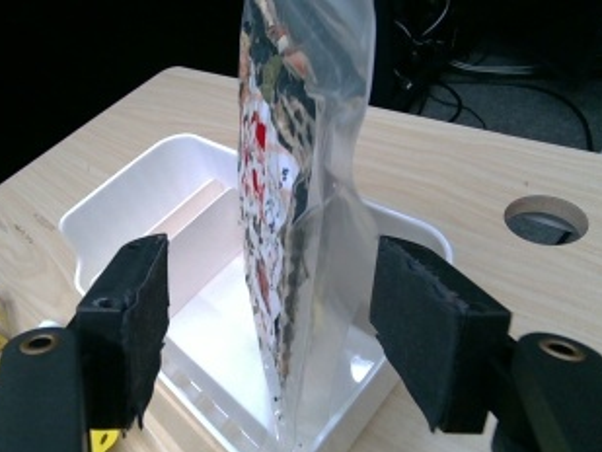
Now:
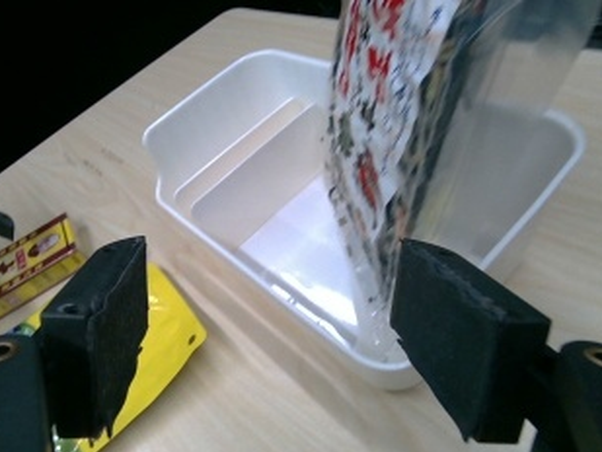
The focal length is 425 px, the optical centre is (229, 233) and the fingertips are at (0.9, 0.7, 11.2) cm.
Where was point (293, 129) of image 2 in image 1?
[216, 208]
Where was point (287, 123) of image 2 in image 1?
[211, 202]
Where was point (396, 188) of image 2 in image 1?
[279, 309]
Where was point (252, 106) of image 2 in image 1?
[176, 185]
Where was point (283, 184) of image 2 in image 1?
[204, 264]
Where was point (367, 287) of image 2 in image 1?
[272, 385]
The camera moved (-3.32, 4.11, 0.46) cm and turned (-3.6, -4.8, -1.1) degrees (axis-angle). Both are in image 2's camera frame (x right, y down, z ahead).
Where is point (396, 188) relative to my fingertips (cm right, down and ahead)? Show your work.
Match in image 1: (279, 309)
Lens distortion: small
Without the rotation = (279, 309) rotated by (3.6, 4.8, 1.1) degrees = (314, 284)
Disparity in y = 284 - 188 = 96 px
Pixels from centre = 284 - 233 = 51 px
Depth = (focal length × move down - pixels from centre × move ahead) / disparity = (425 × 4.11 - 51 × 0.46) / 96 = (1746.75 - 23.46) / 96 = 1723.29 / 96 = 18.0 cm
Right of the camera = (x - centre x) × depth / focal length = (396 - 229) × 18.0 / 425 = 7.1 cm
Down from the camera = (y - centre y) × depth / focal length = (188 - 233) × 18.0 / 425 = -1.9 cm
Offset = (right, down, depth) - fingertips = (7.1, -1.9, 18.0) - (0.9, 0.7, 11.2) = (6.2, -2.6, 6.8) cm
Would the fingertips close on that exact spot? no
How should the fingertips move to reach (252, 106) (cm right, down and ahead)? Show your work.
Match in image 1: (176, 185)
Lens distortion: small
Without the rotation = (176, 185) rotated by (3.6, 4.8, 1.1) degrees = (213, 157)
Disparity in y = 157 - 106 = 51 px
Pixels from centre = 157 - 233 = -76 px
Depth = (focal length × move down - pixels from centre × move ahead) / disparity = (425 × 4.11 - (-76) × 0.46) / 51 = (1746.75 - (-34.96)) / 51 = 1781.71 / 51 = 34.9 cm
Right of the camera = (x - centre x) × depth / focal length = (252 - 229) × 34.9 / 425 = 1.9 cm
Down from the camera = (y - centre y) × depth / focal length = (106 - 233) × 34.9 / 425 = -10.4 cm
Offset = (right, down, depth) - fingertips = (1.9, -10.4, 34.9) - (0.9, 0.7, 11.2) = (1.0, -11.1, 23.7) cm
Would the fingertips close on that exact spot? no
